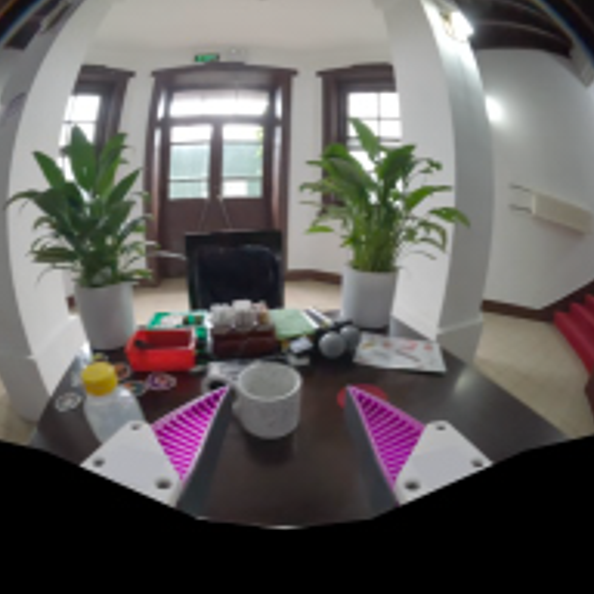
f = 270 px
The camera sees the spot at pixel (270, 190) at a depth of 137.0 in.
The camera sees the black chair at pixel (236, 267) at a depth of 40.9 in.
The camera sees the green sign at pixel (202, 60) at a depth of 86.4 in.
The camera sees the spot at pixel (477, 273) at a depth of 50.5 in.
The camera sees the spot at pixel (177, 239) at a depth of 134.4 in.
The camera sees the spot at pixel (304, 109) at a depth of 112.4 in.
